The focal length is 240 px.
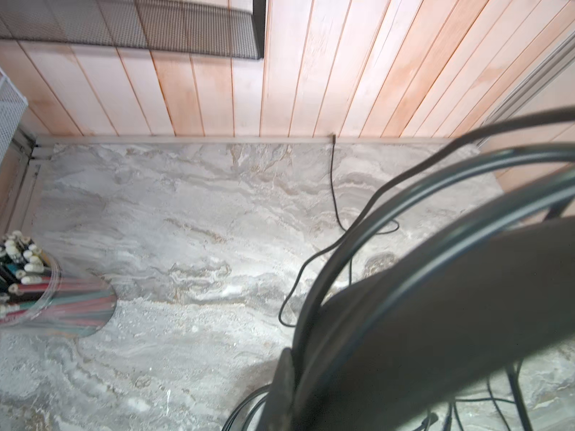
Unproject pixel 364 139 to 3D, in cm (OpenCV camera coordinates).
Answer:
(22.0, -19.9, 68.3)

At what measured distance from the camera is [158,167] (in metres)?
0.533

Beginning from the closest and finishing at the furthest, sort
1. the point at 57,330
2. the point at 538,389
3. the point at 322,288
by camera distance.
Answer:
the point at 322,288 < the point at 57,330 < the point at 538,389

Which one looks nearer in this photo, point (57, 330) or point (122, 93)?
point (57, 330)

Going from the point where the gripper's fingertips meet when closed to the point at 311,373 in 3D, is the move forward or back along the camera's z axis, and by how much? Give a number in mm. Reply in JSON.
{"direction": "back", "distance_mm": 33}

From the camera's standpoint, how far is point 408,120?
2.240 feet

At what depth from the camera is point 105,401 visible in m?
0.351

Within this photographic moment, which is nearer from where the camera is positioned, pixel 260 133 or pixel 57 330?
pixel 57 330

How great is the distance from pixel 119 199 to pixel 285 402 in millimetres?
538

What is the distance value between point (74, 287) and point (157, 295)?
11.7 cm

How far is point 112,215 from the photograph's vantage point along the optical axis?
473mm

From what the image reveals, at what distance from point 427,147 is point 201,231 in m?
0.656

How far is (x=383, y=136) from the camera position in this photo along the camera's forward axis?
0.722 metres

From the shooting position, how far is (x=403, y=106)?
63.9 cm

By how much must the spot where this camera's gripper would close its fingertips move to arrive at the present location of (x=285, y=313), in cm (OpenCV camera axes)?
(-0.6, 11.3, 34.5)

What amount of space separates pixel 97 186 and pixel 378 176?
0.621 metres

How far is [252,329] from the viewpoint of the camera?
0.418 metres

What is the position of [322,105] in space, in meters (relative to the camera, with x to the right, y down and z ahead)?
(0.086, -0.252, 0.597)

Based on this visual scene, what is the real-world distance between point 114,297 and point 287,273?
0.290 meters

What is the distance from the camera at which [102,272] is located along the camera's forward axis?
0.426 metres

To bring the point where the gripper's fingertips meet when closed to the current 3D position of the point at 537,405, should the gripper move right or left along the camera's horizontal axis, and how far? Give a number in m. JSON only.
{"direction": "right", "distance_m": 0.473}

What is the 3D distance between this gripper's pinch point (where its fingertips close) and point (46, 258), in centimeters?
32.9

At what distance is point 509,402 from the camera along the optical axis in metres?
0.422

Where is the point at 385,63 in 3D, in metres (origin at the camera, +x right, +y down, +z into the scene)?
(0.217, -0.315, 0.535)

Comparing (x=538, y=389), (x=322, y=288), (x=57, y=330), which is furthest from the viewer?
(x=538, y=389)

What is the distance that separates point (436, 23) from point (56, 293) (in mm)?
749
